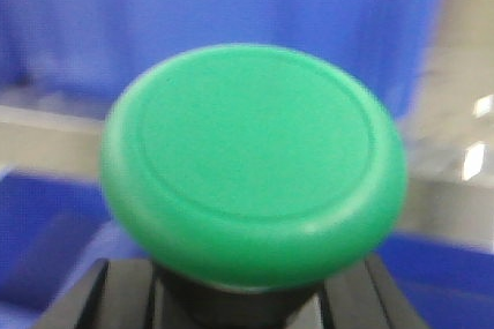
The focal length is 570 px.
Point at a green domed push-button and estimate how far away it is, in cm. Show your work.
Location: (253, 165)
Edges: (102, 167), (404, 167)
Size in the image = 404 − 102 = 302 px
Actual size ≈ 4.2 cm
Distance = focal length × actual size / size in the image = 570 × 4.2 / 302 = 7.9 cm
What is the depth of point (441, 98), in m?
0.485
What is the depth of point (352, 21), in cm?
39.4
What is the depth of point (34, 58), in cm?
51.2
